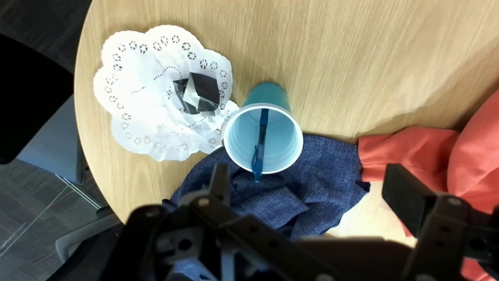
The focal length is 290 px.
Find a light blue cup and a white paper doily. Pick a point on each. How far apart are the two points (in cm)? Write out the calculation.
Light blue cup: pixel (267, 96), depth ≈ 36.3 cm
White paper doily: pixel (149, 59), depth ≈ 41.4 cm
Offset in the image plane ≈ 17.9 cm
Depth offset = 41.4 - 36.3 = 5.1 cm
Straight-line distance = √(offset in the image plane² + depth offset²) = √(17.9² + 5.1²) = 18.6 cm
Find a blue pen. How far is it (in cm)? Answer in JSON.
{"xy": [257, 167], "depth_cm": 36.8}
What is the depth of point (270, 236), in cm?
8.8
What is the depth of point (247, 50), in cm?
41.4
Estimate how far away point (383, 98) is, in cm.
44.2
